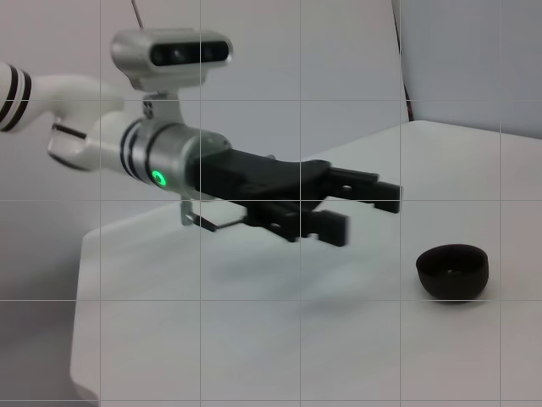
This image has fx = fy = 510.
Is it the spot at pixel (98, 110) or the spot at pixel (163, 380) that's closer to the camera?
The spot at pixel (163, 380)
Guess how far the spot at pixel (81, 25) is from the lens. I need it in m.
0.686 metres
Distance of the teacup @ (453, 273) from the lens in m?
0.410 metres
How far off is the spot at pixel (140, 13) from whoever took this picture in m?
0.706 metres
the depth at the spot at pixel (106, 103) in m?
0.477 metres
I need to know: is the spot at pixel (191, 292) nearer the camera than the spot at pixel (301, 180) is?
No
